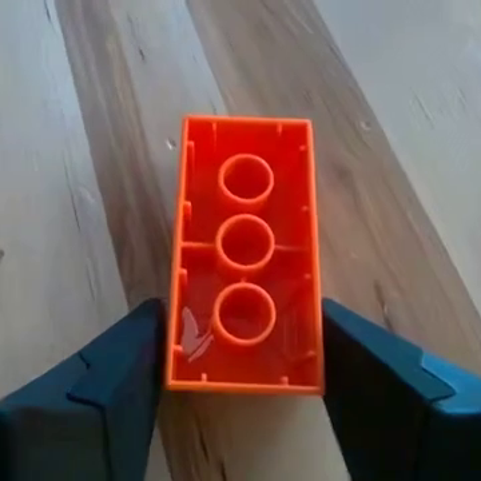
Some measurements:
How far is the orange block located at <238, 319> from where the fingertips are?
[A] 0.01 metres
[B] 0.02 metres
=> A
